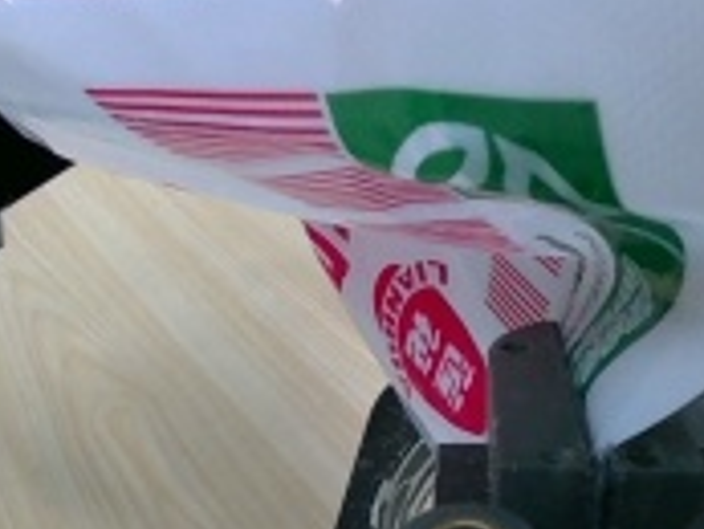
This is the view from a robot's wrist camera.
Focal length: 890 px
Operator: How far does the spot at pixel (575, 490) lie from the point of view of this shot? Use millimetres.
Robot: 74
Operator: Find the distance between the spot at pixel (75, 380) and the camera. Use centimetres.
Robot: 37.1
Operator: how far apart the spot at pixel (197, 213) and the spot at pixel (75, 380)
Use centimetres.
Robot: 10.0
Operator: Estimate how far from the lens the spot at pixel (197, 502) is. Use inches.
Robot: 11.6
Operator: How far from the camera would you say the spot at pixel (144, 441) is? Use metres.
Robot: 0.327
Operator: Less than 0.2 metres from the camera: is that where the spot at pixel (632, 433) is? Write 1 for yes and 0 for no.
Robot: 1
